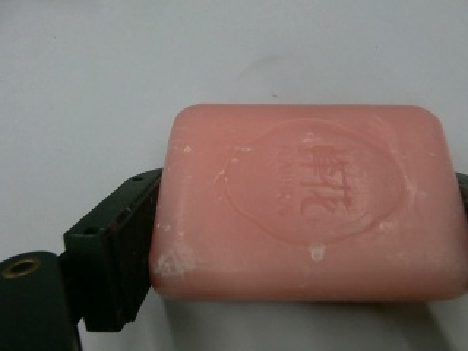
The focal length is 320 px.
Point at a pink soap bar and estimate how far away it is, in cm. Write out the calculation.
Location: (310, 212)
Endpoints: (160, 203), (461, 203)
Apparent size = 461 - 160 = 301 px
Actual size: about 7.2 cm
Distance from the camera = focal length * actual size / apparent size = 320 * 7.2 / 301 = 7.7 cm
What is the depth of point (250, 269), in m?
0.068
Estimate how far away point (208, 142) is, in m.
0.081
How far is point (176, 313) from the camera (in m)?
0.092
